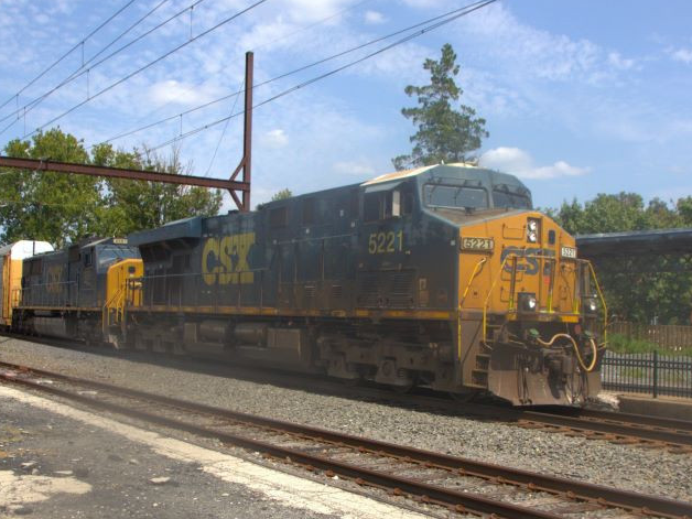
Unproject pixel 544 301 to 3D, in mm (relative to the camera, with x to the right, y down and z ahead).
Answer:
(3230, 683, 11665)

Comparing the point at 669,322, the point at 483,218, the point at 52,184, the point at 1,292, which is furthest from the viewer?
the point at 52,184

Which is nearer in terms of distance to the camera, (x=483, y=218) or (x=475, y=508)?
(x=475, y=508)

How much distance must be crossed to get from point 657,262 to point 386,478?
51.9 ft

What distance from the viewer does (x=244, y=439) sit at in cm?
869

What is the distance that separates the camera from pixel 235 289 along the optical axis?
53.8ft

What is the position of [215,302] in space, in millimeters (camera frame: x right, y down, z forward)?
(-3077, 1024, 17142)

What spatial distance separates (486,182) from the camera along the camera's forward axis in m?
12.4

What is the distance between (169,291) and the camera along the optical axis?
1938cm

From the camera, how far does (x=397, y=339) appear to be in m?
12.2

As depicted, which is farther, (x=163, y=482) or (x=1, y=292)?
(x=1, y=292)

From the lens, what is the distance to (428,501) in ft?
20.8

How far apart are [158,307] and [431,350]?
34.1 ft

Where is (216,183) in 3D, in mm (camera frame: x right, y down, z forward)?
(-4075, -2380, 23103)

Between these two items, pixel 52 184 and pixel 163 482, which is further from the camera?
pixel 52 184

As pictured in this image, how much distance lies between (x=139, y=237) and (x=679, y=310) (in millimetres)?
31393

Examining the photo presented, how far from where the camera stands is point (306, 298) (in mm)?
13892

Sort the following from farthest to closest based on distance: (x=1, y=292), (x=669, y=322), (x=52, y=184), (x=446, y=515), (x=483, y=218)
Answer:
(x=52, y=184), (x=669, y=322), (x=1, y=292), (x=483, y=218), (x=446, y=515)

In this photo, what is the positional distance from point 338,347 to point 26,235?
48379 millimetres

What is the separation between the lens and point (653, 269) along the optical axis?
19.0 metres

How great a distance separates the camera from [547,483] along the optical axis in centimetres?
678

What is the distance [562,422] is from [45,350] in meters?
17.9

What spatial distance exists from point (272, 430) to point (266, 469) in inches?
83.1
